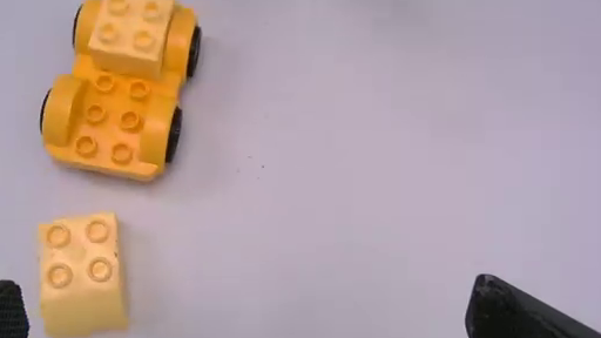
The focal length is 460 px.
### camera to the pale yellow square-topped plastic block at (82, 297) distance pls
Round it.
I'd say 18 cm.

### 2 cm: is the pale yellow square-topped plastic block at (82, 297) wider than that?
yes

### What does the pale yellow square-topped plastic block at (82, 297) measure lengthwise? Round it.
I make the pale yellow square-topped plastic block at (82, 297) about 5 cm.

